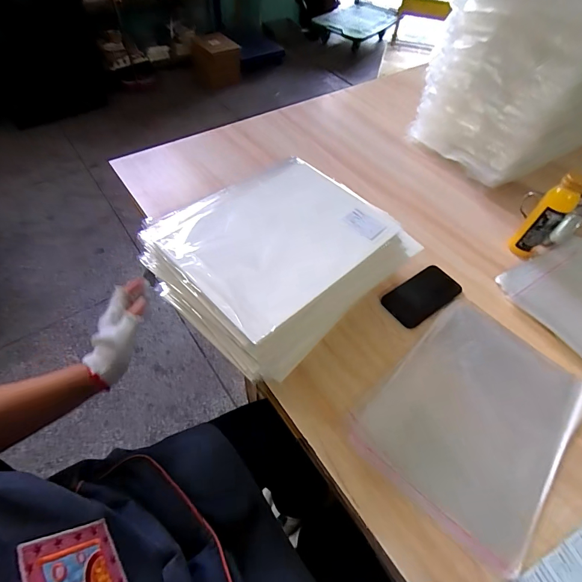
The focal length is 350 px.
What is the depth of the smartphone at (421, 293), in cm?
63.8
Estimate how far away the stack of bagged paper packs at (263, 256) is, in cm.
55.5
